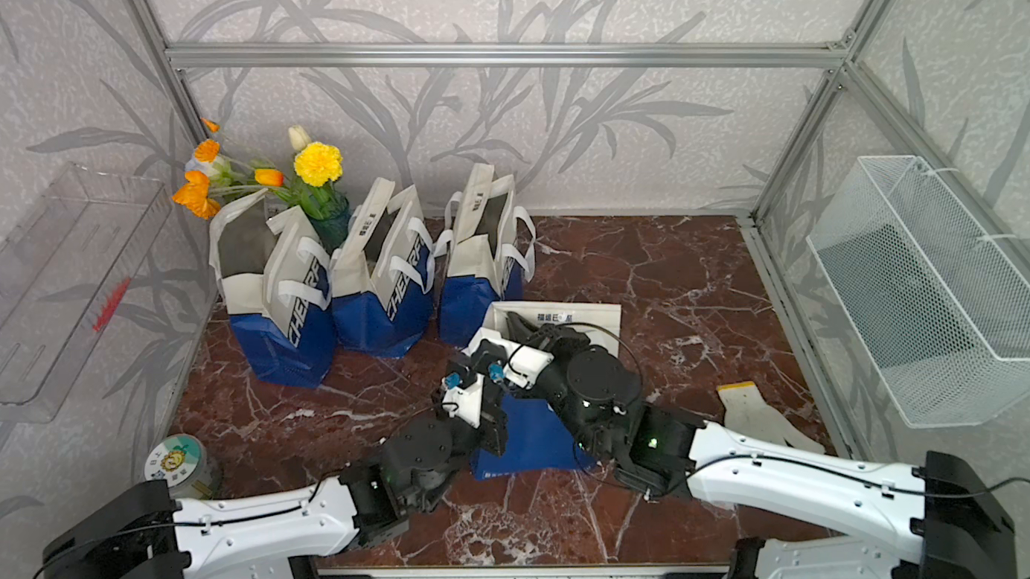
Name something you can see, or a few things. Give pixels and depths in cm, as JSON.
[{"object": "artificial flower bouquet", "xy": [211, 179], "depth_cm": 92.8}, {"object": "blue glass vase", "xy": [330, 210], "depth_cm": 99.6}]
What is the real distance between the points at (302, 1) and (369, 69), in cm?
15.7
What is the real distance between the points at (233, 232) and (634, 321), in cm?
73.1
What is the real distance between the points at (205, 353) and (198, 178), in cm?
40.5
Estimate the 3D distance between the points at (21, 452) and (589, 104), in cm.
103.6
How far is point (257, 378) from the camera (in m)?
0.964
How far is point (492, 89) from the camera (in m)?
1.044
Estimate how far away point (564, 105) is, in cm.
107.1
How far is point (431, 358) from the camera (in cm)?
100.2
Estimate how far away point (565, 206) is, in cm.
126.3
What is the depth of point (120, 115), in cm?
87.9
